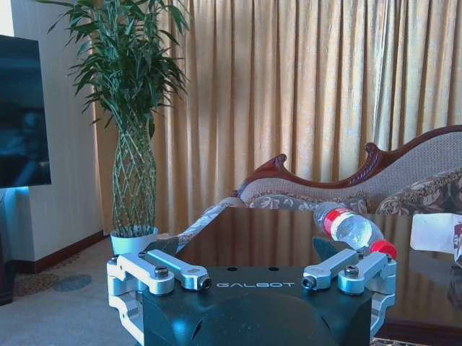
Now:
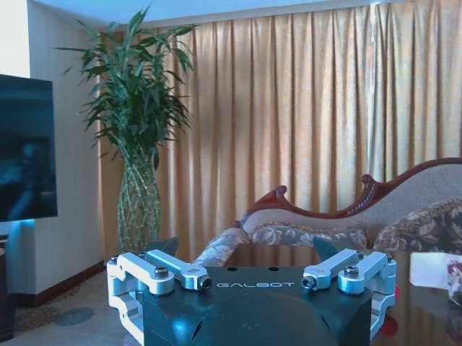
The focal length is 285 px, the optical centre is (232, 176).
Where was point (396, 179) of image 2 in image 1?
[402, 147]
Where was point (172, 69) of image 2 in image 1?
[168, 29]
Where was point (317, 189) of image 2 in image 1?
[319, 158]
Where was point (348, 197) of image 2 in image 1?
[350, 166]
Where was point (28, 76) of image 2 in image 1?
[12, 34]
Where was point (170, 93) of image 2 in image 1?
[164, 54]
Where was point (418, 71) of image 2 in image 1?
[433, 30]
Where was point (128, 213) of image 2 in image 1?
[122, 182]
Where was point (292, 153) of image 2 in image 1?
[294, 122]
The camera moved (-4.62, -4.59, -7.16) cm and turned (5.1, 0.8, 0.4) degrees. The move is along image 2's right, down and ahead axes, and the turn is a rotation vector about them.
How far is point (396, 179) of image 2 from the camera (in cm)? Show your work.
Match in image 1: (402, 147)
Lens distortion: small
With the camera's turn undone = (402, 147) rotated by (-5.1, -0.8, -0.4) degrees = (396, 171)
Disparity in y = 171 - 179 = -8 px, too small to triangulate
Estimated depth ≈ 185.7 cm
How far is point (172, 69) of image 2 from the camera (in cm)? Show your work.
Match in image 1: (168, 29)
Lens distortion: small
With the camera's turn undone = (168, 29) rotated by (-5.1, -0.8, -0.4) degrees = (166, 60)
Disparity in y = 60 - 69 = -9 px, too small to triangulate
Estimated depth ≈ 262.0 cm
